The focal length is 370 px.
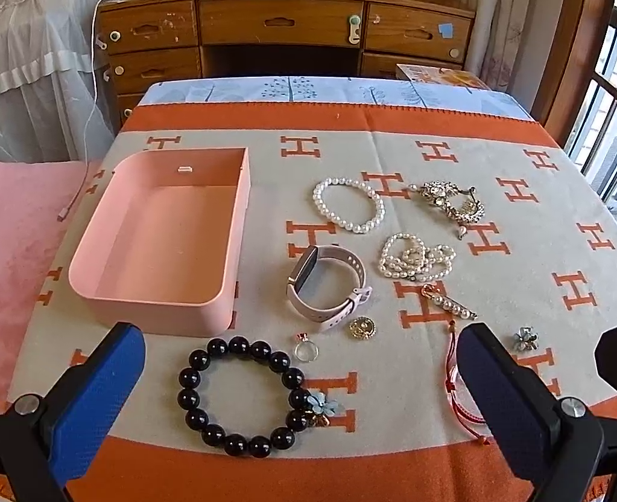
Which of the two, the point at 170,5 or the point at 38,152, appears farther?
the point at 38,152

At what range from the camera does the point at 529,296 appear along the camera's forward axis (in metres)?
0.300

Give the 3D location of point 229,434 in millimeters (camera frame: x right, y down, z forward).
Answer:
(-51, 123, 221)

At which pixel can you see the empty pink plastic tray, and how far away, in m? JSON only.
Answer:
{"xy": [163, 247], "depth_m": 0.321}

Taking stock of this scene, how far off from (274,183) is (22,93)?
1.213 m

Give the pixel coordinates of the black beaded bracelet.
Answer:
(241, 396)

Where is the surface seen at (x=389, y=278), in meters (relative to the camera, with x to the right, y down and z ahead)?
(0.069, 0.024, 0.310)

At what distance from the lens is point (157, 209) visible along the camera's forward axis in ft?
1.157

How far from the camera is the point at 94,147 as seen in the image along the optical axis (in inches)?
45.51

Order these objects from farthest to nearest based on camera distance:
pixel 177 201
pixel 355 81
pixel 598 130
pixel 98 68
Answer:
pixel 98 68, pixel 598 130, pixel 355 81, pixel 177 201

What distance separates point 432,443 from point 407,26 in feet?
3.518

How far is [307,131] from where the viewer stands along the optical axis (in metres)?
0.454

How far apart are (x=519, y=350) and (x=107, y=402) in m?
0.294

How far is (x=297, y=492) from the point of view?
0.198 meters

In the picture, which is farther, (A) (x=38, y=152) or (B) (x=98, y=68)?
(A) (x=38, y=152)

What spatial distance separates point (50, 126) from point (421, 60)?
1303mm

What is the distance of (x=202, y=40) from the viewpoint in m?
0.967

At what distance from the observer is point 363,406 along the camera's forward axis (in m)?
0.239

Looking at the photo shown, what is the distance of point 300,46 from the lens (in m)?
1.019
